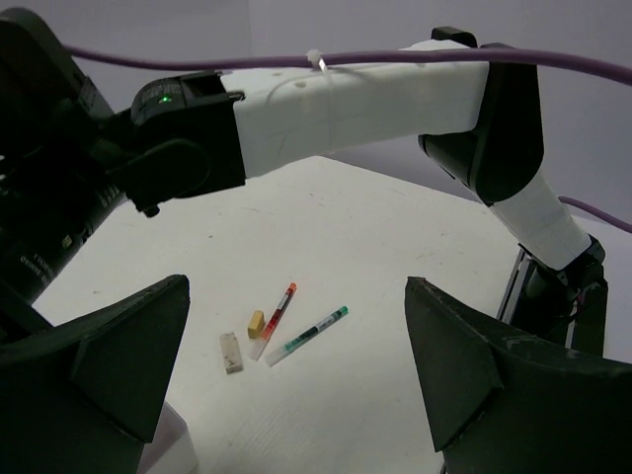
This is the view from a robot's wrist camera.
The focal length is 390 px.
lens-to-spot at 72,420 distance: 79 millimeters
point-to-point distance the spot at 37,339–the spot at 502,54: 289 millimeters
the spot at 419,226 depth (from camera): 736 millimeters
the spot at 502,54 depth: 252 millimeters
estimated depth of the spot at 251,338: 530 millimeters
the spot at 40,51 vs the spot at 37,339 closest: The spot at 37,339
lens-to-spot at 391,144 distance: 893 millimeters
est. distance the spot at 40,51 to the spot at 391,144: 783 millimeters
